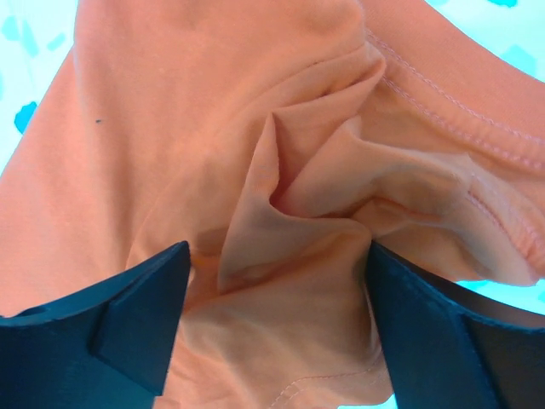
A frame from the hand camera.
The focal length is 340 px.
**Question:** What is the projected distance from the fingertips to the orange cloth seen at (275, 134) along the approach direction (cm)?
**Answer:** 1.5cm.

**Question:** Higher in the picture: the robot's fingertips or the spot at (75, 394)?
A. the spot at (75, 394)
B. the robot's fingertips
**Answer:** B. the robot's fingertips

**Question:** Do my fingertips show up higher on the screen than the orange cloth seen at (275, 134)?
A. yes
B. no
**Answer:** B. no

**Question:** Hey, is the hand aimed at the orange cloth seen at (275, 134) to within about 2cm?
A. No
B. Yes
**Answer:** A. No

